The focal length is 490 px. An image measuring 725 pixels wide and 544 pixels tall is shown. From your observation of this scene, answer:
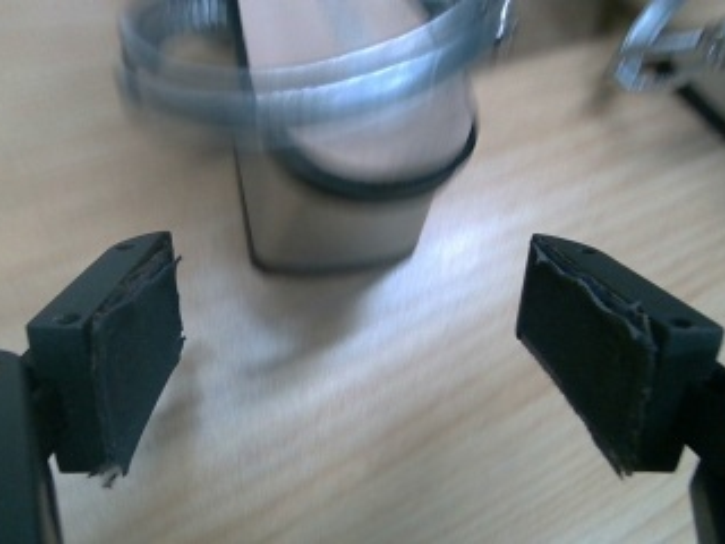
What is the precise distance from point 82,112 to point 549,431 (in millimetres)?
168

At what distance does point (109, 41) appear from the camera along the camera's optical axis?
0.161 meters

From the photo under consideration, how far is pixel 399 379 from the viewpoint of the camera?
136 mm

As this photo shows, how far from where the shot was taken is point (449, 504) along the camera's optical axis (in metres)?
0.125

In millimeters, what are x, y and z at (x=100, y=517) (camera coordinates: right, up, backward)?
(-58, -55, -104)

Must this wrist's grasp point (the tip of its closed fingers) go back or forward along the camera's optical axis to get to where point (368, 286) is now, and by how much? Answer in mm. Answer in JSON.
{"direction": "forward", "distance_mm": 34}

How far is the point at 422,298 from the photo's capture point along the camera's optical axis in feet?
0.487

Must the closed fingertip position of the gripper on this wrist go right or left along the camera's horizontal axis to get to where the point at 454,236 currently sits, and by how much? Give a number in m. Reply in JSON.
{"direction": "right", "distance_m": 0.029}

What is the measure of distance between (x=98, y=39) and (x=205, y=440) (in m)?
0.138

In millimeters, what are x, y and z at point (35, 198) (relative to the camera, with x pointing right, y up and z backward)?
(-93, 21, -131)

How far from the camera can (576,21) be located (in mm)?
229

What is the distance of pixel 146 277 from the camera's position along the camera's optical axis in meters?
0.085

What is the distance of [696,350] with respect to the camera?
2.90 inches

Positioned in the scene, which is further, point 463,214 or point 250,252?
point 463,214

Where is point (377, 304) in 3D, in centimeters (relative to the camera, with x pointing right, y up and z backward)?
(0.4, -1.0, -14.4)

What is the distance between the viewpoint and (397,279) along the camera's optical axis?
5.87 inches

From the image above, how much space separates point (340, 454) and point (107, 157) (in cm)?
10.9

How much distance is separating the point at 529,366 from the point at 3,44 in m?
0.195

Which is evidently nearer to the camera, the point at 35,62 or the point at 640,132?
the point at 35,62

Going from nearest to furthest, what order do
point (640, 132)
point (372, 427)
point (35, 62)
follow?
1. point (372, 427)
2. point (35, 62)
3. point (640, 132)

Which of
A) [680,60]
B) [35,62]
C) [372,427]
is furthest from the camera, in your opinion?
[680,60]

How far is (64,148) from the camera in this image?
14.0 centimetres

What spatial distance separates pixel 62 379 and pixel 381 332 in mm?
88

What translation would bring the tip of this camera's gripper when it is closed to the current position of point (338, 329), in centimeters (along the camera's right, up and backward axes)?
(-0.7, -1.4, -2.5)

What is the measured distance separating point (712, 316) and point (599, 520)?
8.4 centimetres

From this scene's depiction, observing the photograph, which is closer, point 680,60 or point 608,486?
point 608,486

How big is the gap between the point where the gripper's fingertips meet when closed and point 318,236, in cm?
2.3
